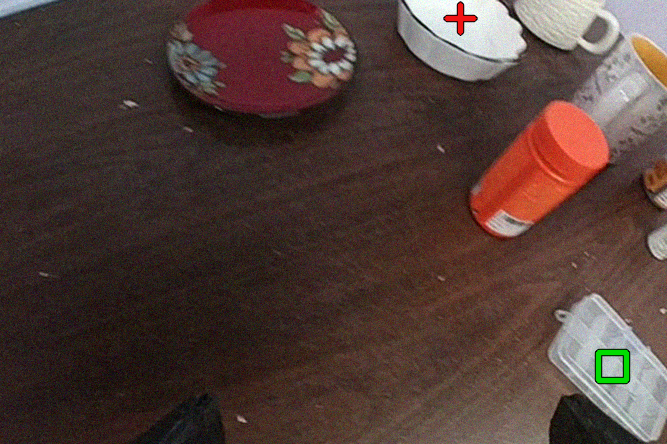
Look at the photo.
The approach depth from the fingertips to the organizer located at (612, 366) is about 15.1 cm.
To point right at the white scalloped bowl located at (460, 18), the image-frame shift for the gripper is up.
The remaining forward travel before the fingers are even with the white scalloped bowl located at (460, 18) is 41.8 cm.
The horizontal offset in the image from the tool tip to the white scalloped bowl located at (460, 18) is 7.9 cm to the right.
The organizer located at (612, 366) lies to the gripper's right.
